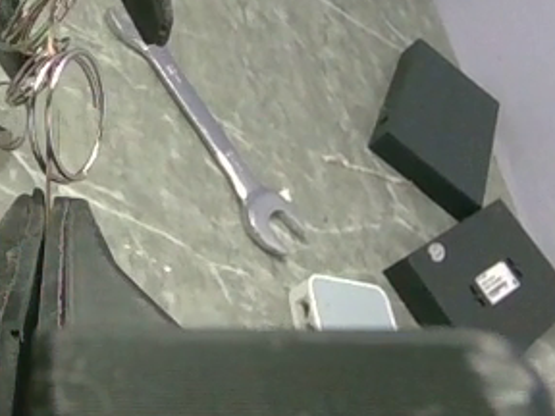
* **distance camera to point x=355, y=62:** 0.786 metres
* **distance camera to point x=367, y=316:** 0.592 metres
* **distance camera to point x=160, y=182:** 0.564 metres
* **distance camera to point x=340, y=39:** 0.789 metres
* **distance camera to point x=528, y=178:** 0.825 metres
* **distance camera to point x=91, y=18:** 0.600 metres
